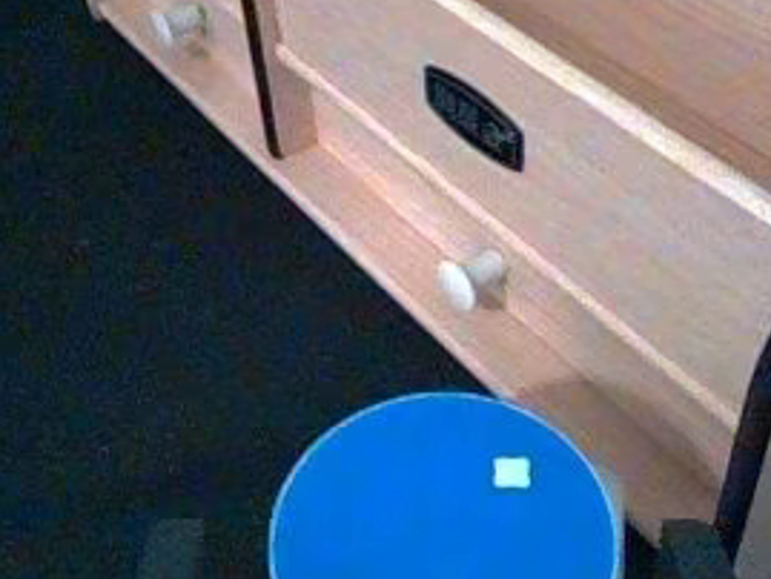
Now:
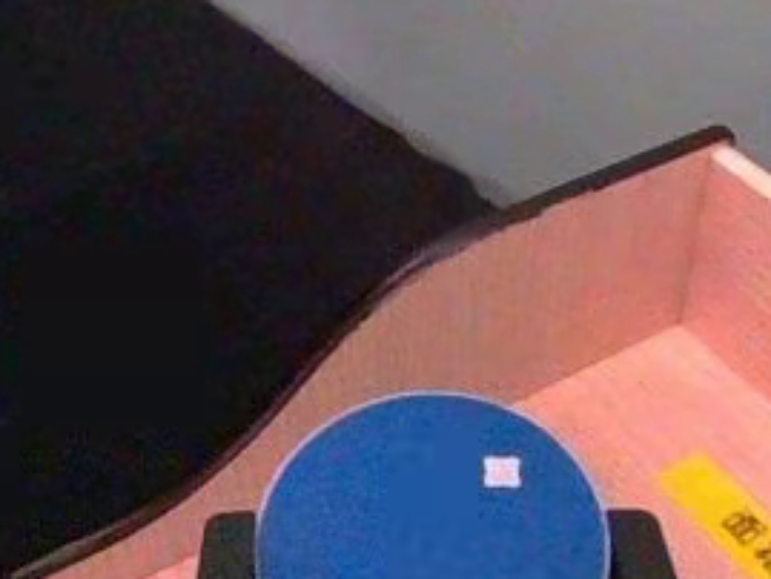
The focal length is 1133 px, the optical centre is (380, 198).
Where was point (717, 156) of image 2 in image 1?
out of view
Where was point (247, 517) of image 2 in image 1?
on the gripper
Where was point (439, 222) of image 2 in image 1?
out of view
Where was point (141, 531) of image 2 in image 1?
out of view
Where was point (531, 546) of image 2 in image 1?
moved
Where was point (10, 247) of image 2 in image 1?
out of view
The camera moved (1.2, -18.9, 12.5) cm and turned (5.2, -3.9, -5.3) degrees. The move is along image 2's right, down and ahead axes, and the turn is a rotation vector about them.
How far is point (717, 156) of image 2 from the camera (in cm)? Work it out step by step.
In image 1: out of view, so can't triangulate
Depth by eye ≈ 25.3 cm
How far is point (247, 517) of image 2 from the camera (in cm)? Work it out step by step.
In image 1: it moves with the camera, so can't triangulate
Depth by eye ≈ 15.2 cm
